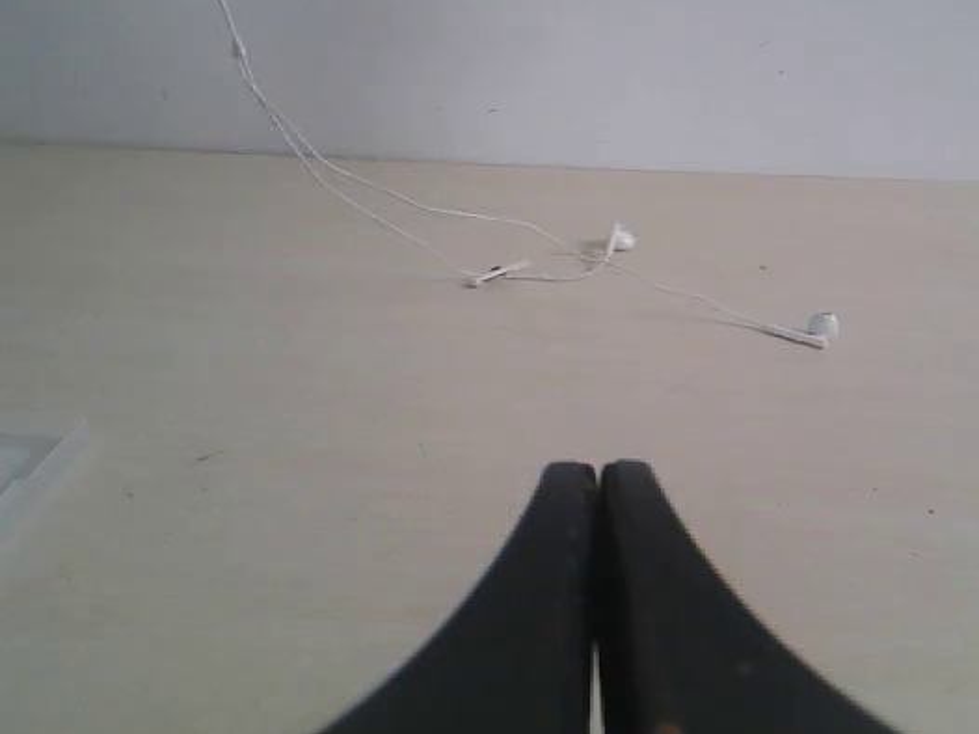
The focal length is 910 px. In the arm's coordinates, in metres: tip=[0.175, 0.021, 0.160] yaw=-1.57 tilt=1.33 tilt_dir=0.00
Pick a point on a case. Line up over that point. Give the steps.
Case: at (36, 459)
Going straight down, the gripper lands: below the image
Offset right in the image ≈ -0.245 m
Offset up in the image ≈ 0.215 m
Image right, in the arm's axes = (cos(yaw), sin(yaw)) = (cos(-1.57), sin(-1.57)) = (0.001, -1.000)
Image up, in the arm's axes = (-sin(yaw), cos(yaw)) = (1.000, 0.001)
Move = offset right × image right + offset up × image up = -0.245 × (0.001, -1.000) + 0.215 × (1.000, 0.001) = (0.215, 0.245) m
New position = tip + move = (0.175, 0.021) + (0.215, 0.245) = (0.390, 0.266) m
Distance to move = √(0.215² + 0.245²) = 0.326 m
Lined up before moving (within 0.02 m)? 0.326 ≥ 0.02, so no
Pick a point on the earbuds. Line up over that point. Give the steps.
Earbuds: at (819, 326)
Going straight down, the gripper lands: below the image
Offset right in the image ≈ 0.131 m
Offset up in the image ≈ 0.327 m
Image right, in the arm's axes = (cos(yaw), sin(yaw)) = (cos(-1.57), sin(-1.57)) = (0.001, -1.000)
Image up, in the arm's axes = (-sin(yaw), cos(yaw)) = (1.000, 0.001)
Move = offset right × image right + offset up × image up = 0.131 × (0.001, -1.000) + 0.327 × (1.000, 0.001) = (0.327, -0.131) m
New position = tip + move = (0.175, 0.021) + (0.327, -0.131) = (0.502, -0.110) m
Distance to move = √(0.327² + (-0.131)²) = 0.352 m
Lined up before moving (within 0.02 m)? 0.352 ≥ 0.02, so no
